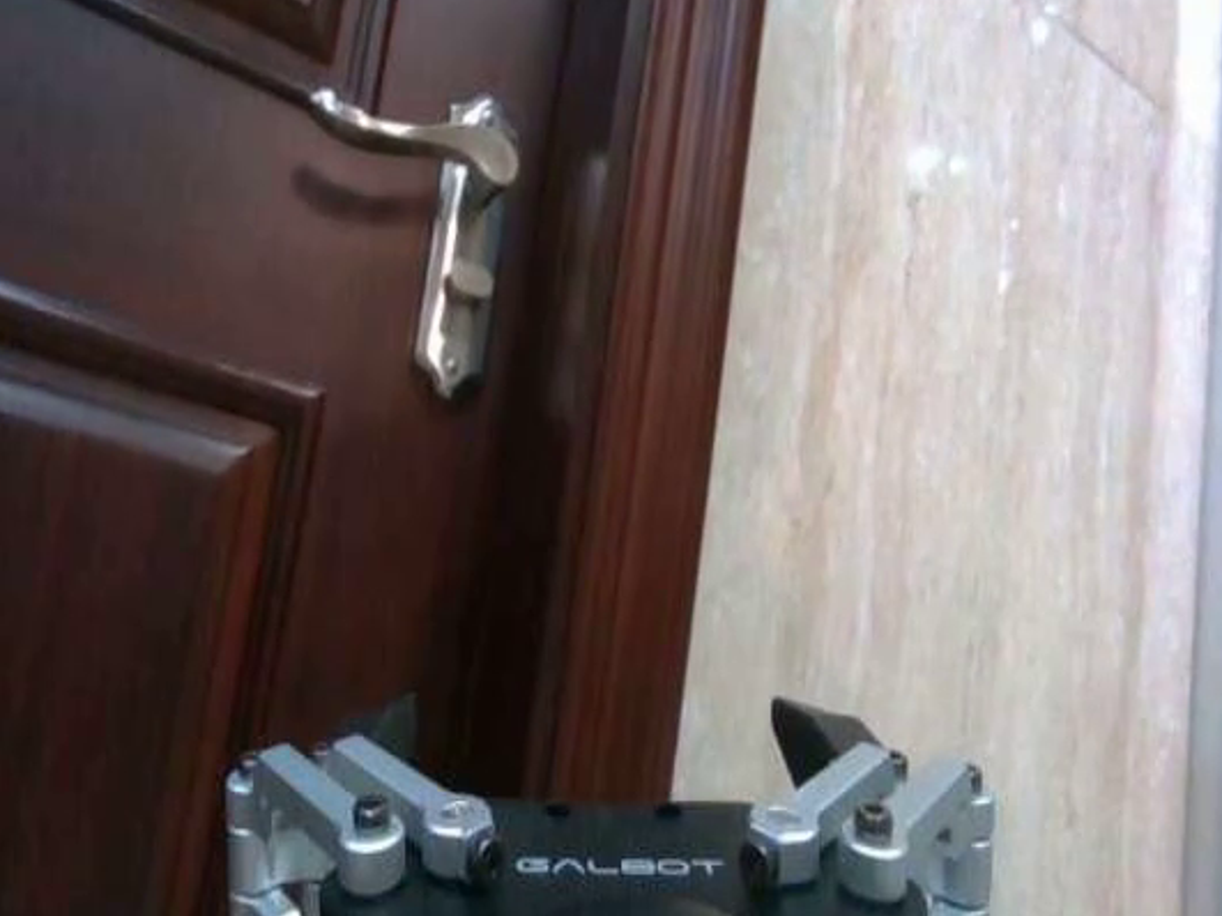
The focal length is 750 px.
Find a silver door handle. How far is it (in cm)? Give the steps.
Position in the image: (484, 148)
Edges: (316, 91), (516, 170)
Apparent span = sqrt((516 - 316)^2 + (170 - 91)^2) = 215 px
Physical span: about 11.2 cm
Distance from the camera = focal length * physical span / apparent span = 750 * 11.2 / 215 = 39.1 cm
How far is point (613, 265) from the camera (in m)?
0.399
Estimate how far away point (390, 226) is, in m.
0.447
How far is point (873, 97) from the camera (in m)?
0.480
